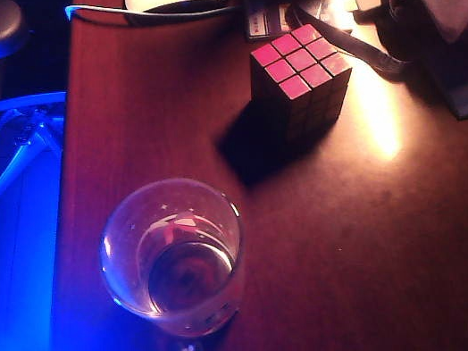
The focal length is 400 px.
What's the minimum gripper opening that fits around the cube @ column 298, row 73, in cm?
Best guess: 6.9 centimetres.
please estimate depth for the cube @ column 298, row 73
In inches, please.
It's roughly 12.2 inches from the lens.
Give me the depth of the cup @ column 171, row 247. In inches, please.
Approximately 11.7 inches.
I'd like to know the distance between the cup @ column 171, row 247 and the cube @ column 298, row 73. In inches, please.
Around 6.4 inches, point to point.
